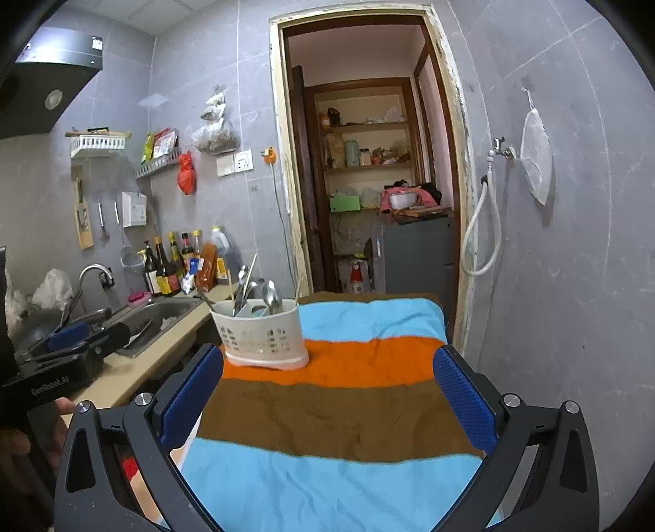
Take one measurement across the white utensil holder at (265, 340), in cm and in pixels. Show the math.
Actual size ≈ 13.9 cm
Edges: (259, 298), (259, 366)
Size in the image = 366 - 298 = 68 px
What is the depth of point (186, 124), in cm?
90.3
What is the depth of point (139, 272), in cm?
94.8
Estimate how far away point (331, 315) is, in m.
0.640
